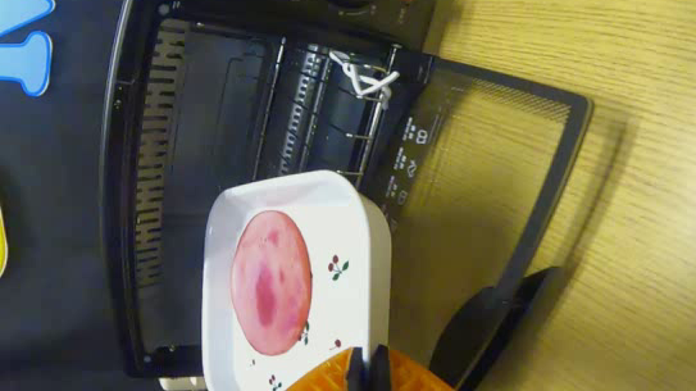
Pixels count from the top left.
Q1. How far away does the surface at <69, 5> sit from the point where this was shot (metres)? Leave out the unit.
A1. 0.467

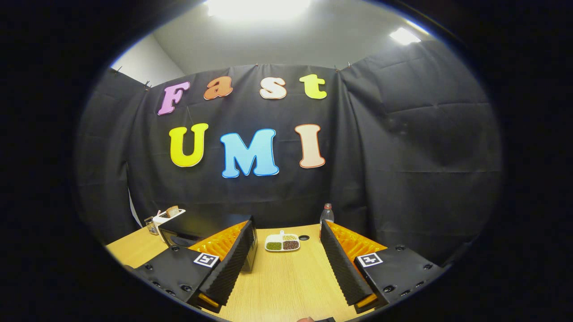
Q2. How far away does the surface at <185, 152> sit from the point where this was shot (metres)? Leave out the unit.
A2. 0.740

